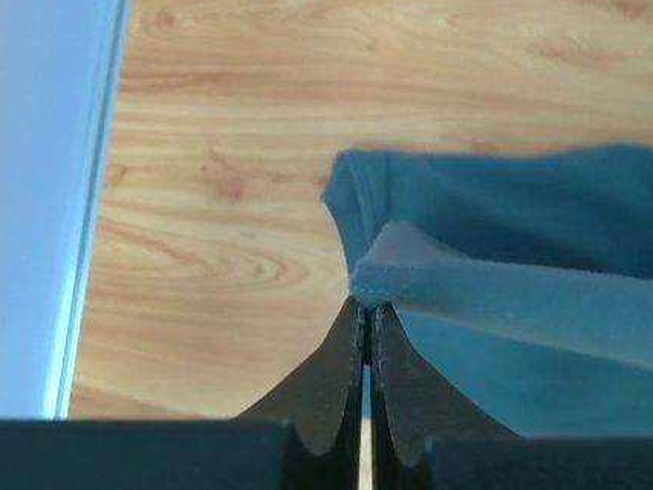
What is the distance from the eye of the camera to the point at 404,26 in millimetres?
410

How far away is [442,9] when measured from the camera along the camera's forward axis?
1.323 ft

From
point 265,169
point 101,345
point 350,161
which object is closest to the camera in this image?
point 350,161

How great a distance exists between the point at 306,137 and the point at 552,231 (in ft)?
0.592

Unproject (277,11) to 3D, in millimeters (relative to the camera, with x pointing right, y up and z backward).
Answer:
(-36, 172, -440)

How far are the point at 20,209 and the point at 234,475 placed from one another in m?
0.490

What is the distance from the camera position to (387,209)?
0.395 m

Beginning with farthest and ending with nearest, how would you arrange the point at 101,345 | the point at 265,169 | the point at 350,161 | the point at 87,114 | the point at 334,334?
the point at 87,114 > the point at 101,345 > the point at 265,169 > the point at 350,161 > the point at 334,334

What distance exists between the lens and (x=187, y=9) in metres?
0.463

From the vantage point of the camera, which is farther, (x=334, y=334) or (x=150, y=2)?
(x=150, y=2)

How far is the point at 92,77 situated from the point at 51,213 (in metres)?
0.114

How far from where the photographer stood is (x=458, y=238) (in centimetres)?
38.1

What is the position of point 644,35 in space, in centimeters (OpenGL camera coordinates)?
(20.3, 13.4, -36.2)

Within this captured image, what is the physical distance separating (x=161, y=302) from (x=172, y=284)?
0.016m

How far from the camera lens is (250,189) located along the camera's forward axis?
0.435 metres

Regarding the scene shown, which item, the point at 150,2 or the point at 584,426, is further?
the point at 150,2

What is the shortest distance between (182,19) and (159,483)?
48.1 cm

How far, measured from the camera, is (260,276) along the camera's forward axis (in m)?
0.427

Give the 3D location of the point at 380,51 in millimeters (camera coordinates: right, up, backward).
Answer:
(38, 136, -414)

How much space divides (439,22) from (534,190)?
0.135m

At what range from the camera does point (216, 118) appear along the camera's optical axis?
1.469 feet

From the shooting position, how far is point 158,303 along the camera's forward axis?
0.449 m

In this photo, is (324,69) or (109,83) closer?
(324,69)
